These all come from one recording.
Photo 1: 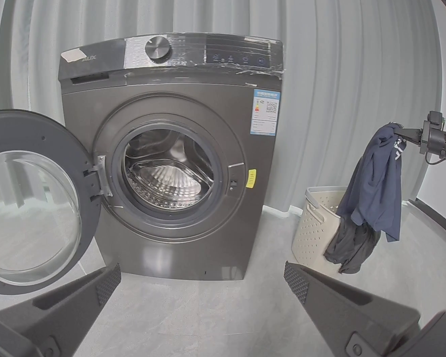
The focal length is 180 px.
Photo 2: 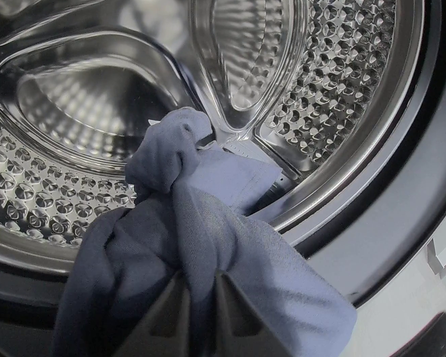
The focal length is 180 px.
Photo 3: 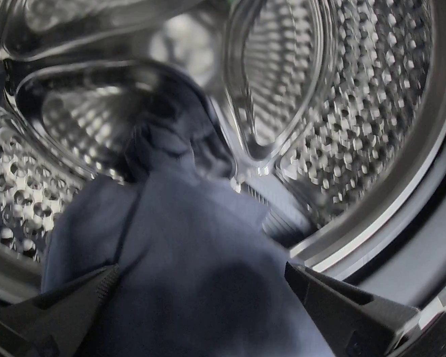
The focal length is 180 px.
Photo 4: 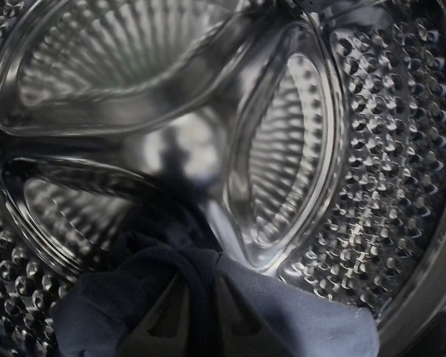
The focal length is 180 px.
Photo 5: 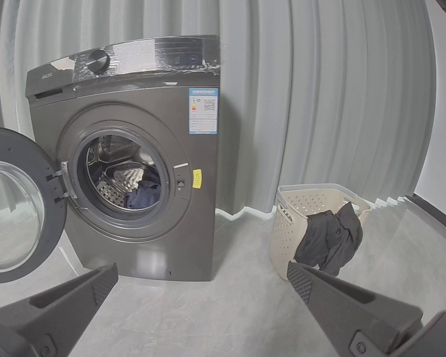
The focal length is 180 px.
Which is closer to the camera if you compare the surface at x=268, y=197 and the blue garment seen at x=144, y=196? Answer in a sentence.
It's the blue garment seen at x=144, y=196.

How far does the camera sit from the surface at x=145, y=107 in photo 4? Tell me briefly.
Depth: 14.5 centimetres.

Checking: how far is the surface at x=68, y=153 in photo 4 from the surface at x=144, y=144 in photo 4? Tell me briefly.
About 8.7 centimetres apart.

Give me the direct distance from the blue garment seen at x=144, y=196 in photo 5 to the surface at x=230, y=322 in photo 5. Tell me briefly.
Straight line: 57.4 centimetres.

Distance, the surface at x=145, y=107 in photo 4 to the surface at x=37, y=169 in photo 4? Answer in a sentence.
That's roughly 14.9 centimetres.

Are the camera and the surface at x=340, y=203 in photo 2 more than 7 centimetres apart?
Yep

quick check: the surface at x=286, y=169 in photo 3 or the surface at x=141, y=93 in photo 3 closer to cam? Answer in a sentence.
The surface at x=141, y=93 in photo 3 is closer to the camera.

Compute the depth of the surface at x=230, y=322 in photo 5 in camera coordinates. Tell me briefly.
51.9 centimetres from the camera.

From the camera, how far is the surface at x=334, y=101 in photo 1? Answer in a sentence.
The camera is 90.1 centimetres from the surface at x=334, y=101 in photo 1.

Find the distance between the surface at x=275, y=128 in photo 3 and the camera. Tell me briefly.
Somewhere near 31.1 centimetres.

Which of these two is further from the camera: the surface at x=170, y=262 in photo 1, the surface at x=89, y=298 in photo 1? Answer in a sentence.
It's the surface at x=170, y=262 in photo 1.

